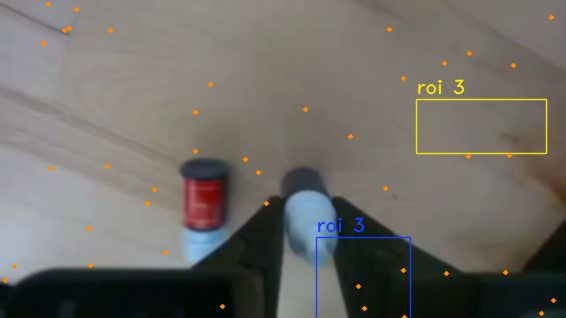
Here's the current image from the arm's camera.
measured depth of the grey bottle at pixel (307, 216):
86 millimetres
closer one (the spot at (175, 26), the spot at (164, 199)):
the spot at (175, 26)
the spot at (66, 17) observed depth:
99 millimetres
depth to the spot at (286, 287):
143 millimetres
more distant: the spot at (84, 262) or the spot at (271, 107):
the spot at (84, 262)
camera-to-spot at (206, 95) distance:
110 millimetres
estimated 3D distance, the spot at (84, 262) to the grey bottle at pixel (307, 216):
115 millimetres
